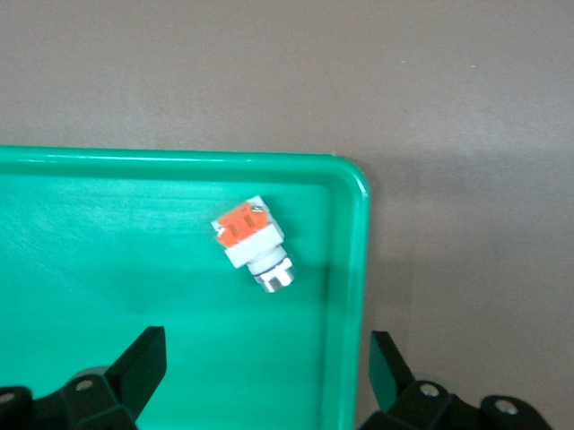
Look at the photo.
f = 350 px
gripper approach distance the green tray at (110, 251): 9.7cm
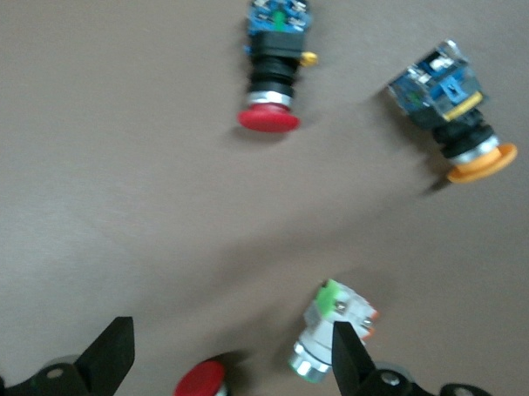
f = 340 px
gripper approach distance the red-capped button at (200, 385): 5.4cm
